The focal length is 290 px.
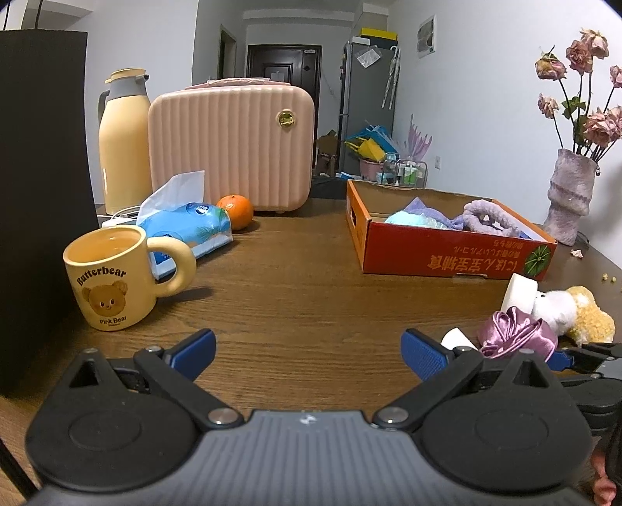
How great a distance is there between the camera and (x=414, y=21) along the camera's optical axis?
1850 mm

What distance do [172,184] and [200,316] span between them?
187 millimetres

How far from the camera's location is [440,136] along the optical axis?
68.74 inches

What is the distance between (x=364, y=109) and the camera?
8.910 ft

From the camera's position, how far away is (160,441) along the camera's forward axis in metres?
0.045

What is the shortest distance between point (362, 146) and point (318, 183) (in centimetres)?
155.6

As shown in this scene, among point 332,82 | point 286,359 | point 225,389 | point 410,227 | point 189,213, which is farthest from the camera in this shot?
point 332,82

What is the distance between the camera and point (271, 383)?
0.212 meters

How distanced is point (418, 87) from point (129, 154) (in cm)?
237.8

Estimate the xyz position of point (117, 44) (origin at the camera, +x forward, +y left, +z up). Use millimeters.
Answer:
(1803, 1912, 2145)

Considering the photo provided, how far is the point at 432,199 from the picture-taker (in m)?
0.540

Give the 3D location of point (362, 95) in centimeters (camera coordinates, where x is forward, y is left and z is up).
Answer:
(264.5, -55.4, 170.3)

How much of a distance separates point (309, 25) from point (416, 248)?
4.847 metres

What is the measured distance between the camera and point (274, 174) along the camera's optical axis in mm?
490

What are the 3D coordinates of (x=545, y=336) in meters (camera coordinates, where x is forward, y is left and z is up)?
(0.153, -0.170, -0.055)

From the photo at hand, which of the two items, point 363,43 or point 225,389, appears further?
point 363,43

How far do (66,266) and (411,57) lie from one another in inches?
114.84

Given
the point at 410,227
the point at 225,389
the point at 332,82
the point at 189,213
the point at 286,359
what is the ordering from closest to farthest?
1. the point at 225,389
2. the point at 286,359
3. the point at 410,227
4. the point at 189,213
5. the point at 332,82

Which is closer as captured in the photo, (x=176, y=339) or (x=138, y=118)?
(x=176, y=339)

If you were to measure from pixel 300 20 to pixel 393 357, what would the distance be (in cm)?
501.3

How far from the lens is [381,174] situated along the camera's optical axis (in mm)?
2388

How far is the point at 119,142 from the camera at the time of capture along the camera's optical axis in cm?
44.7

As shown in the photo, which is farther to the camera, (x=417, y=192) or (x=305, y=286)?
(x=417, y=192)
